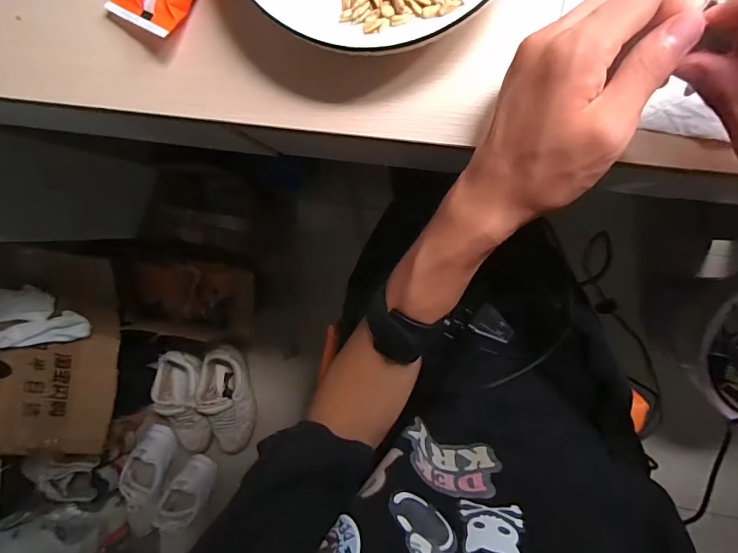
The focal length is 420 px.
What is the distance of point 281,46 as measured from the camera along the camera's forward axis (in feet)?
0.87

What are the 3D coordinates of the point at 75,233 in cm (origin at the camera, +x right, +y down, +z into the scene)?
(-52.6, -7.7, 75.3)

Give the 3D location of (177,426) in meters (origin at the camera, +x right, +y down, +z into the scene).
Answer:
(-0.439, 0.345, 0.972)

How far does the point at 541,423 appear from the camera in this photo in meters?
0.38

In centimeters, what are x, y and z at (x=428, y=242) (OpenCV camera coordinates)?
(3.6, -2.1, 25.6)

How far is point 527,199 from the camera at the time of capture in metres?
0.22

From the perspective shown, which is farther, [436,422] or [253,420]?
[253,420]

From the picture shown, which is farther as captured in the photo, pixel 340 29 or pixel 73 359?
pixel 73 359

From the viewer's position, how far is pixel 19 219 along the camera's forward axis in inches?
26.26

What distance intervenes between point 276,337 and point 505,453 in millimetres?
781

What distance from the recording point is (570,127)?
18.9 centimetres

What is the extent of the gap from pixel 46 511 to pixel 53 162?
0.81 meters

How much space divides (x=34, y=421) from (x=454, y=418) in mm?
852

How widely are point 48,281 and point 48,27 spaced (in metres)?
0.75

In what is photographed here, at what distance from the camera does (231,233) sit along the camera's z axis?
84.3 cm

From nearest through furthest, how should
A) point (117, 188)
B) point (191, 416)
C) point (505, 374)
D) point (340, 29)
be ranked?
point (340, 29), point (505, 374), point (117, 188), point (191, 416)

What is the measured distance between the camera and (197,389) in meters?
0.98

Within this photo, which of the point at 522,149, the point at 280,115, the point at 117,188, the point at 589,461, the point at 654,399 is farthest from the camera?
the point at 117,188

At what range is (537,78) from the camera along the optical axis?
19.4 cm

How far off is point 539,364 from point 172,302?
0.75 meters

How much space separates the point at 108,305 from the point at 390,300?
80.5 cm

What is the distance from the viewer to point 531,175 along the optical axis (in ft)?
0.68

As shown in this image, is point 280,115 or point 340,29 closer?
point 340,29
